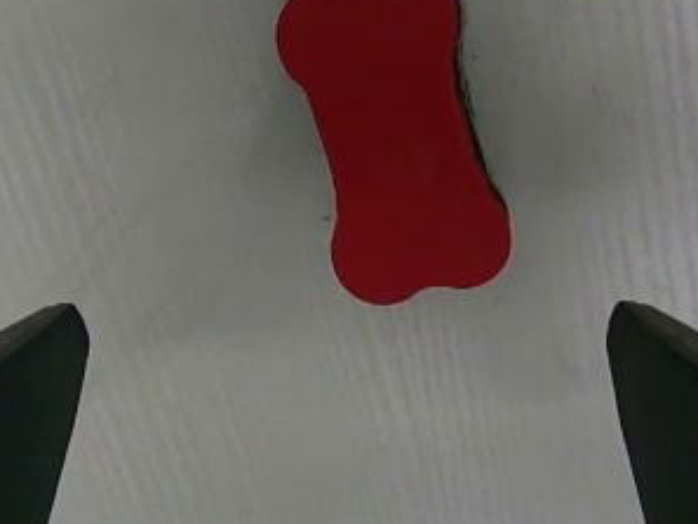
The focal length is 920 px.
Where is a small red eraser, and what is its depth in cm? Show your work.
Location: (372, 48)
Edges: (326, 152), (469, 115)
Apparent size = √((469 − 326)² + (152 − 115)²) = 148 px
Physical size ≈ 3.1 cm
Depth = focal length × physical size ÷ apparent size = 920 × 3.1 ÷ 148 = 19.3 cm
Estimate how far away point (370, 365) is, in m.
0.229
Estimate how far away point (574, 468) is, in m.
0.230
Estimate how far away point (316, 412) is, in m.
0.236
